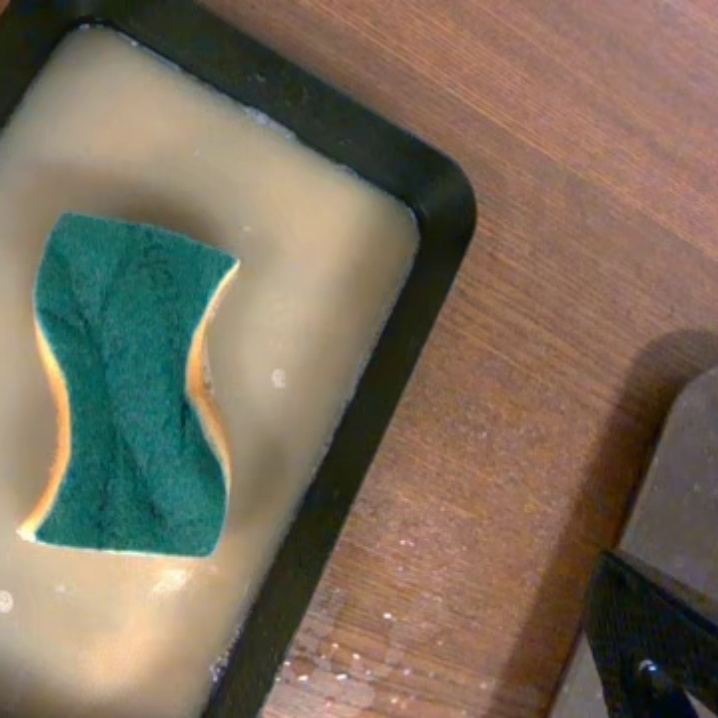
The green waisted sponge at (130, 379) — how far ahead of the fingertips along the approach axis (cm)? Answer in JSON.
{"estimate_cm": 12.9}

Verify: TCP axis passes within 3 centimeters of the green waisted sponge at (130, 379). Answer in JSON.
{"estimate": false}

